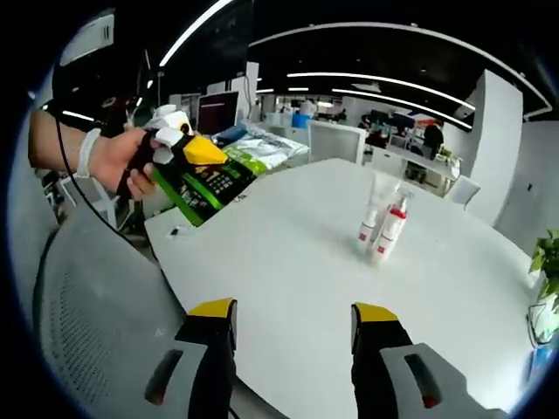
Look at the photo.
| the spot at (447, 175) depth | 1.76 m |
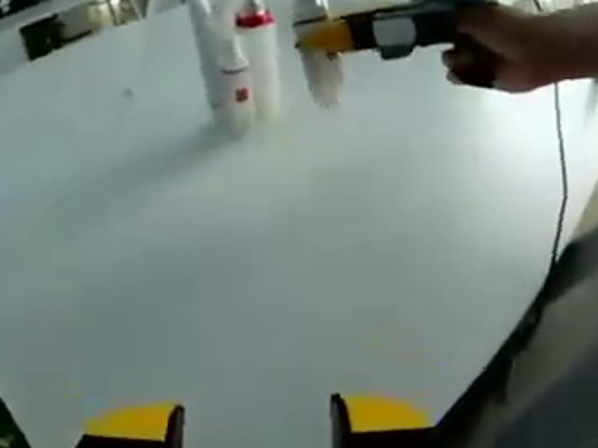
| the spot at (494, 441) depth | 0.19 m |
